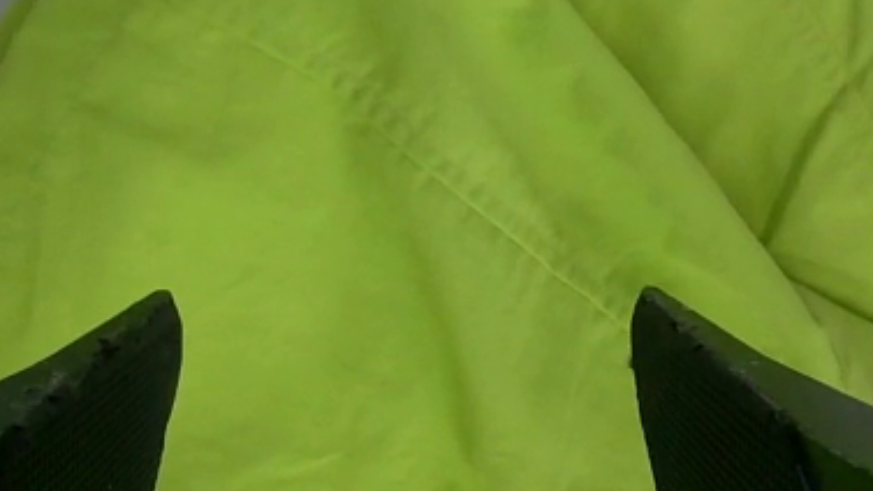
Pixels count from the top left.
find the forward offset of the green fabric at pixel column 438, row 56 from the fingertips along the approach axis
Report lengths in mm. 113
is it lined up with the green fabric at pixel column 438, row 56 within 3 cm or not No.
